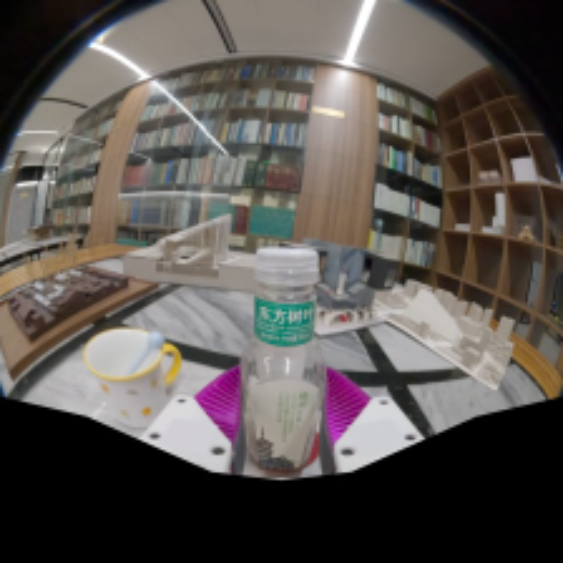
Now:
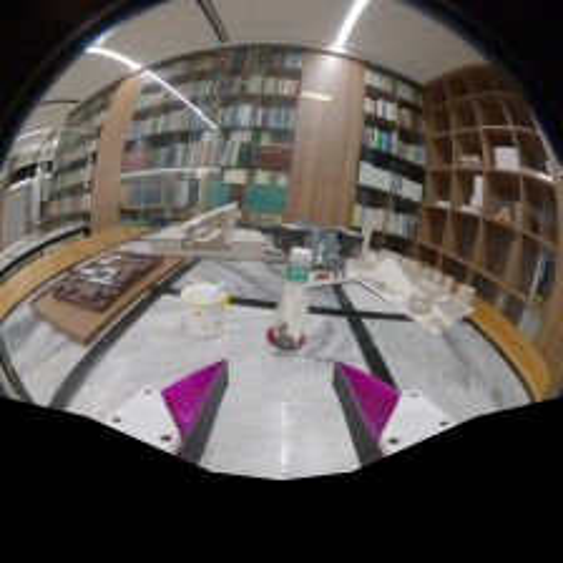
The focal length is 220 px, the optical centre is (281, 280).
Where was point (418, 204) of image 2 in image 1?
[436, 230]
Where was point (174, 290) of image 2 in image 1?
[125, 326]
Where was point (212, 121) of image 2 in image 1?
[217, 137]
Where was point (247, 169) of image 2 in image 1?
[253, 190]
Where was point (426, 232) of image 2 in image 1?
[444, 260]
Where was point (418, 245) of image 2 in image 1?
[437, 275]
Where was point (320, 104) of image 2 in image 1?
[332, 120]
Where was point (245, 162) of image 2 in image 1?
[250, 181]
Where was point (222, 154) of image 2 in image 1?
[227, 172]
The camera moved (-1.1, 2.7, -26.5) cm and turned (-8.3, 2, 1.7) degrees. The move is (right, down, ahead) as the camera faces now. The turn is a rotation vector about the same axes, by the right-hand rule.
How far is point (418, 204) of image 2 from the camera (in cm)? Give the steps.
Match in image 1: (436, 230)
Lens distortion: too large to triangulate
Estimated depth ≈ 233.1 cm
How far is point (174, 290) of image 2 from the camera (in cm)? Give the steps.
Match in image 1: (125, 326)
Lens distortion: too large to triangulate
Estimated depth ≈ 63.4 cm
